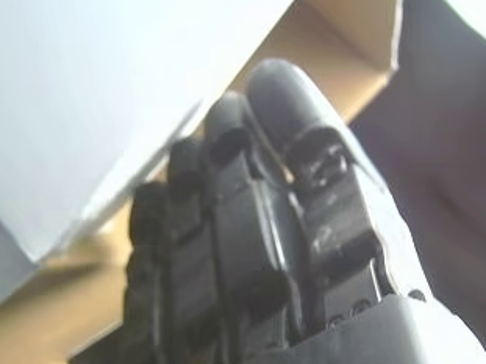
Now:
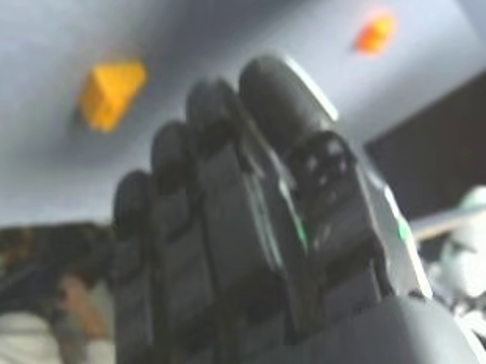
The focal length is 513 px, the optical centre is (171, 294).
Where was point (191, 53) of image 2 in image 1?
out of view
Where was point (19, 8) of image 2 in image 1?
out of view
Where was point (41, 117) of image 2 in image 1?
out of view
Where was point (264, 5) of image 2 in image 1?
out of view
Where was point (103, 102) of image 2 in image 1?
out of view
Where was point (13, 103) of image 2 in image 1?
out of view
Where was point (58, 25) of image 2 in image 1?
out of view
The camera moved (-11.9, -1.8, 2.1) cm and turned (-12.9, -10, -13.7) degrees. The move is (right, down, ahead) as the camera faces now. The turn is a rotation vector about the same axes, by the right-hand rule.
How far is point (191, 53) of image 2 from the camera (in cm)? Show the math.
Same point in image 1: out of view, so can't triangulate
Depth ≈ 31.0 cm
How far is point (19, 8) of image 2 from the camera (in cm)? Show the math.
Same point in image 1: out of view, so can't triangulate
Depth ≈ 21.8 cm
